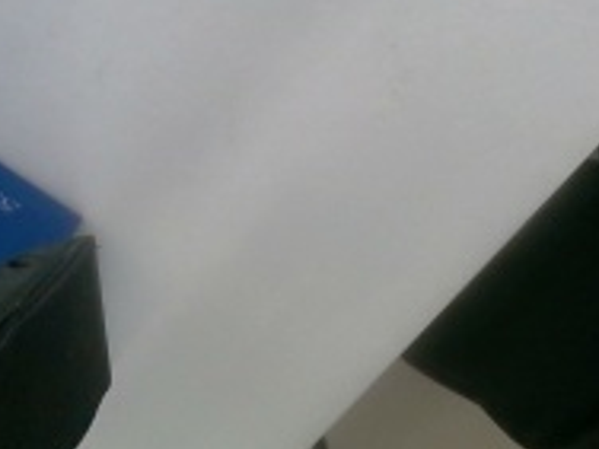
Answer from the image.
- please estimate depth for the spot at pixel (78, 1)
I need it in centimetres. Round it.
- 25 cm
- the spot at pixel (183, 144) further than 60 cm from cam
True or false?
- False
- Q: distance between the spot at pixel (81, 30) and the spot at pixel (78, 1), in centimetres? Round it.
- 1 cm
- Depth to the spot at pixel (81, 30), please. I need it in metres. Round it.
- 0.25 m
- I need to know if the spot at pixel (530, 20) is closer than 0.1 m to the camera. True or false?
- False
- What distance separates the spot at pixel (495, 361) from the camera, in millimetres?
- 438 mm
